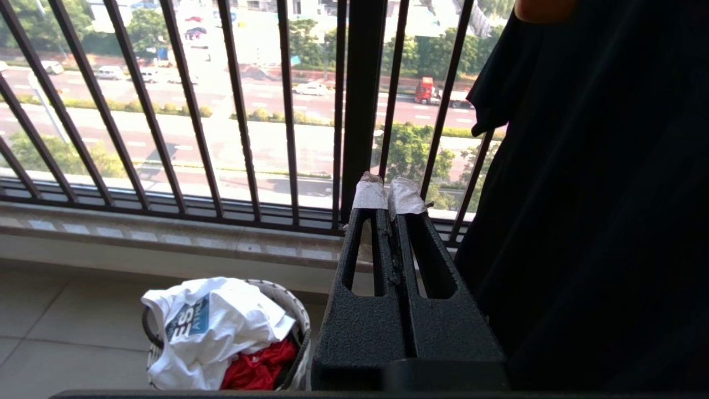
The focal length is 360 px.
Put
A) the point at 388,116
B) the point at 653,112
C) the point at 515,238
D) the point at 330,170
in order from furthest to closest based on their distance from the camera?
the point at 330,170 → the point at 388,116 → the point at 515,238 → the point at 653,112

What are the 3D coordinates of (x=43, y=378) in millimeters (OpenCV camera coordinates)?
(-957, 553, 1105)

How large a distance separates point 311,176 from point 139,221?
0.62 meters

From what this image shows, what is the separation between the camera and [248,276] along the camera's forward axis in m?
1.26

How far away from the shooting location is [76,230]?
1.18 metres

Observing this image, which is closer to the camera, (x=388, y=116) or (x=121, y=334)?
(x=388, y=116)

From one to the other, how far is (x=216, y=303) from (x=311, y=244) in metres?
0.40

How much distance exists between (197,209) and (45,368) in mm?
668

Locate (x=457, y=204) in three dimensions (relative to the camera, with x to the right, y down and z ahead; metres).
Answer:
(0.311, 0.021, 1.125)

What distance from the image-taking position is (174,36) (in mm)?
826

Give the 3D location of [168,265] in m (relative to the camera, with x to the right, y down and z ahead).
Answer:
(-0.651, 0.233, 1.254)

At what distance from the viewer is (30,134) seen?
103.3 centimetres

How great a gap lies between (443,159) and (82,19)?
0.94 metres

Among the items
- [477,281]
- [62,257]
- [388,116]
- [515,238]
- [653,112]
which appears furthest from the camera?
[62,257]

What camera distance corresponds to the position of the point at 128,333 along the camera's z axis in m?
1.21

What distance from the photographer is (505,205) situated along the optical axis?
1.799 ft

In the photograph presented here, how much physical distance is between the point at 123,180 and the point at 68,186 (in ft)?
0.55

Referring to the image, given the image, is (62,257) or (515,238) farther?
(62,257)

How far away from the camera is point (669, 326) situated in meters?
0.34

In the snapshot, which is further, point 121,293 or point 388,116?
point 121,293

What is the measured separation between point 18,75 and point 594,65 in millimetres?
1267

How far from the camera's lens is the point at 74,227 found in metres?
1.19

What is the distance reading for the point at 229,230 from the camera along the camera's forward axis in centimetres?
120.8
